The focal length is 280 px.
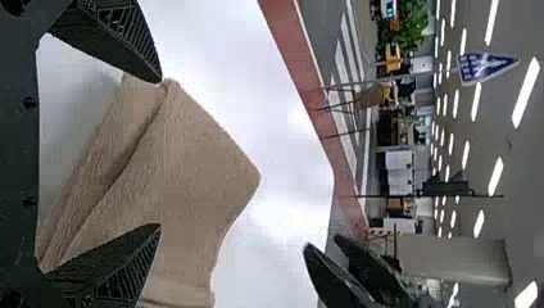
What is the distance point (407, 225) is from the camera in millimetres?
6185

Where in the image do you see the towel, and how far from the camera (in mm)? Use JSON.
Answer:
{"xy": [185, 159], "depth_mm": 270}

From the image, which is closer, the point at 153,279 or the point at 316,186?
the point at 153,279

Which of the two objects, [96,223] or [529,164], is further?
[529,164]

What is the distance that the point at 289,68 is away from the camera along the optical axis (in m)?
2.76

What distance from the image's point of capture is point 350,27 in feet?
17.38

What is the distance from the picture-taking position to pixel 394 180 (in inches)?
306.65

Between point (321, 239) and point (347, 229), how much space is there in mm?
4151

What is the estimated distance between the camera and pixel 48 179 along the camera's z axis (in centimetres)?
18.9

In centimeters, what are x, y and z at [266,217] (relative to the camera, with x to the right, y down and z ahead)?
(-1.0, 10.8, 46.4)

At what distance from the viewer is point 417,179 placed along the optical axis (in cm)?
776.1

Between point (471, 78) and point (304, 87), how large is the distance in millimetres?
1675

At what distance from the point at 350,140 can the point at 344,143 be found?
1.596ft

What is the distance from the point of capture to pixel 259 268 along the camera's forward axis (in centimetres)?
43.9

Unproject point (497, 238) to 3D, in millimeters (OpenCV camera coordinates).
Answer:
(4382, 1662, 5356)

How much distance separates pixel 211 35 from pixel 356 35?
6.13 metres

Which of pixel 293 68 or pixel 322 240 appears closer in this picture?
pixel 322 240

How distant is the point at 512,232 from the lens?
15.700 ft
